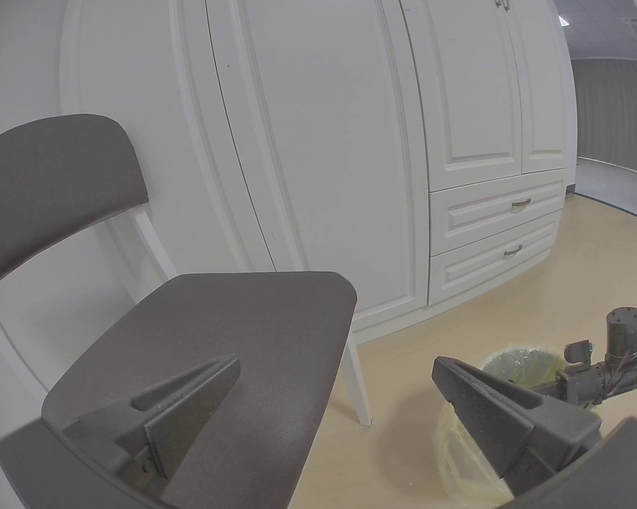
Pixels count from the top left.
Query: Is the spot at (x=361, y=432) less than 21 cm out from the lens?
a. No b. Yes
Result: a. No
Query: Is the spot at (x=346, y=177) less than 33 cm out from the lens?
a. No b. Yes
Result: a. No
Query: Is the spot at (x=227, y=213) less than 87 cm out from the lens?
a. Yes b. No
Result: a. Yes
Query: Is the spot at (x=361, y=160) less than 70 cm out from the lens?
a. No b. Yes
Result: b. Yes
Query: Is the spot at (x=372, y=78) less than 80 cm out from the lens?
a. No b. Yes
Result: b. Yes
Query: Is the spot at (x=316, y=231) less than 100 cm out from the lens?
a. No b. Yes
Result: b. Yes
